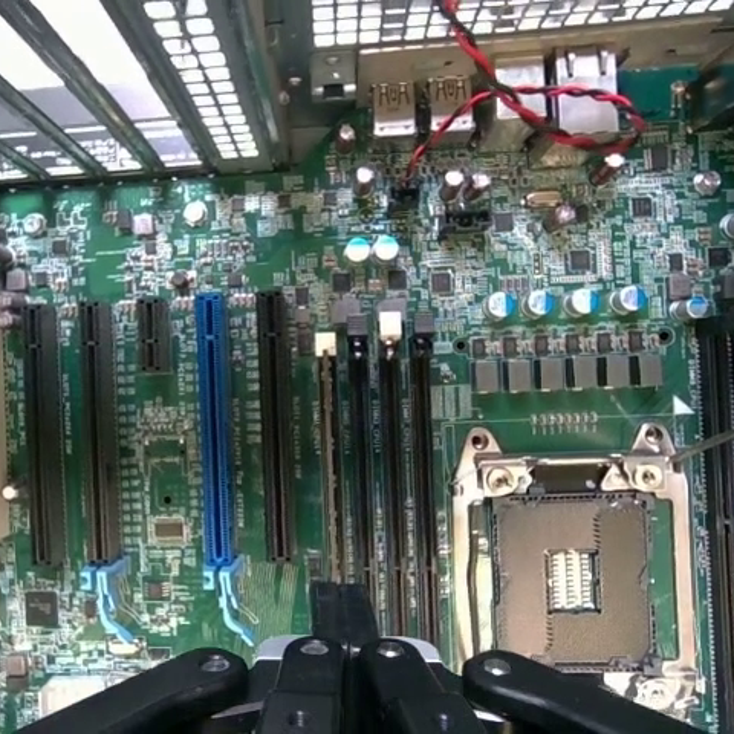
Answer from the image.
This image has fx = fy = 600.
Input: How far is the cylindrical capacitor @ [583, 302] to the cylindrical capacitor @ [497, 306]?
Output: From the cylindrical capacitor @ [583, 302] to the cylindrical capacitor @ [497, 306] it is 2.7 cm.
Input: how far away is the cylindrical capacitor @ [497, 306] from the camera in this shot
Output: The distance between the lens and the cylindrical capacitor @ [497, 306] is 19.4 cm.
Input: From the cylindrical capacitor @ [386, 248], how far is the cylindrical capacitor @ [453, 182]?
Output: From the cylindrical capacitor @ [386, 248] to the cylindrical capacitor @ [453, 182] it is 3.0 cm.
